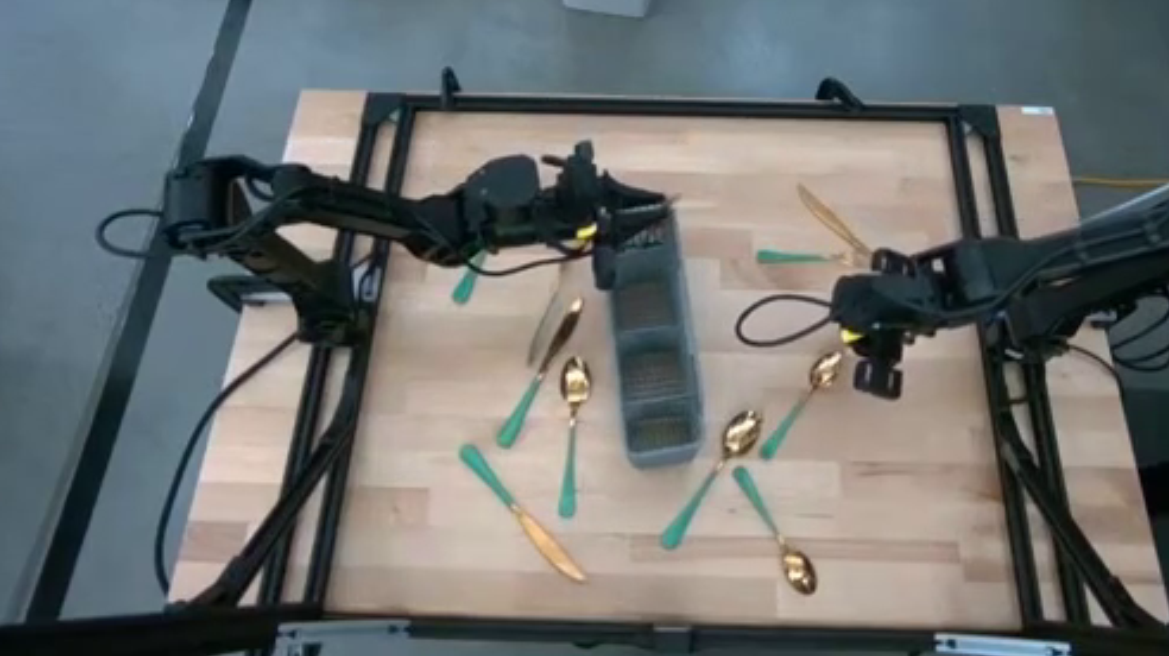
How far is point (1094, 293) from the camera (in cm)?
84.7
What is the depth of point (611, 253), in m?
0.837
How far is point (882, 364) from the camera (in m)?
0.874
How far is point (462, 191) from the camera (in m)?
0.854
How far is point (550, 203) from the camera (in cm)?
86.4
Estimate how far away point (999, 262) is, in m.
0.737
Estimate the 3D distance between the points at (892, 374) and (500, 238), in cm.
47.5
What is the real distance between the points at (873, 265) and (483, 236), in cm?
47.2
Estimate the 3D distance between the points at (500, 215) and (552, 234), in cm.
8.2
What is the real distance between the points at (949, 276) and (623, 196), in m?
0.374
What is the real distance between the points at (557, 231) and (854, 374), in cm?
38.1
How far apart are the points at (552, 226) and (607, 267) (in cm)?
8.3
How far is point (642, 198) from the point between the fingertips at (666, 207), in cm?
3.1
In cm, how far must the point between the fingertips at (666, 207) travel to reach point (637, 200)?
3.5
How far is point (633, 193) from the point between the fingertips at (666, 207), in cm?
4.4
